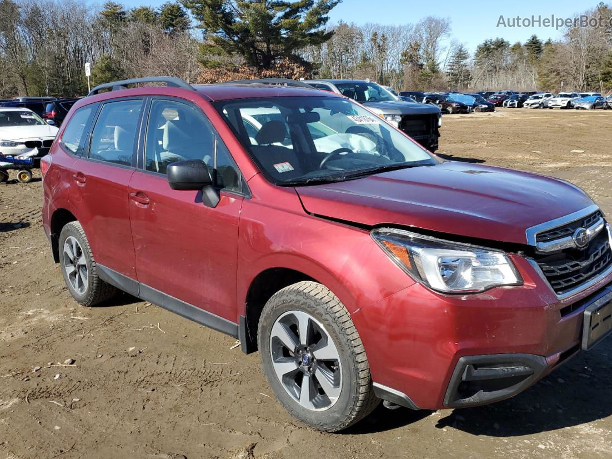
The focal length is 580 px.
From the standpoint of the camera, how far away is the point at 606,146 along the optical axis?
58.6ft

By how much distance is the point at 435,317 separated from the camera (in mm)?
2491

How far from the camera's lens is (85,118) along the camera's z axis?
198 inches

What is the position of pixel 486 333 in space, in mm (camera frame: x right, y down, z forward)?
(796, 456, 2505)

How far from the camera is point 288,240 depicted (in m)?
3.01

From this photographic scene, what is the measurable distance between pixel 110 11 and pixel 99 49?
590 cm

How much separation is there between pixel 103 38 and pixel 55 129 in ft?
216

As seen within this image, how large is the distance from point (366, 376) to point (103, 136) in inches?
121

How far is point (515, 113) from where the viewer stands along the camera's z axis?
44787 millimetres

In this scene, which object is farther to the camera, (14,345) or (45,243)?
(45,243)

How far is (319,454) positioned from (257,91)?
2451mm

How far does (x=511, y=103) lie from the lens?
196 feet

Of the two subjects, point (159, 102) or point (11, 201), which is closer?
point (159, 102)

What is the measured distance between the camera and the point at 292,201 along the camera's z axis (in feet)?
10.2

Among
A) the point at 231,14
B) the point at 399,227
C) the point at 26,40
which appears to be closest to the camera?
the point at 399,227

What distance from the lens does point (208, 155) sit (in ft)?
11.9

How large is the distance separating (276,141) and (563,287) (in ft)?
6.14

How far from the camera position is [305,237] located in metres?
2.94

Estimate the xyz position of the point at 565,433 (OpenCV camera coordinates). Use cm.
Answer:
(138, 109, 302)

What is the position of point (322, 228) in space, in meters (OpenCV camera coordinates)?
(0.09, -0.01, 2.88)

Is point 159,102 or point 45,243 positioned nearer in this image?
point 159,102

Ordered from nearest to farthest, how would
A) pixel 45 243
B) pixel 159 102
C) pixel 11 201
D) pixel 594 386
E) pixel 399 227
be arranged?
pixel 399 227 < pixel 594 386 < pixel 159 102 < pixel 45 243 < pixel 11 201

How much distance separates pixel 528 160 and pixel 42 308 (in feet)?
42.0
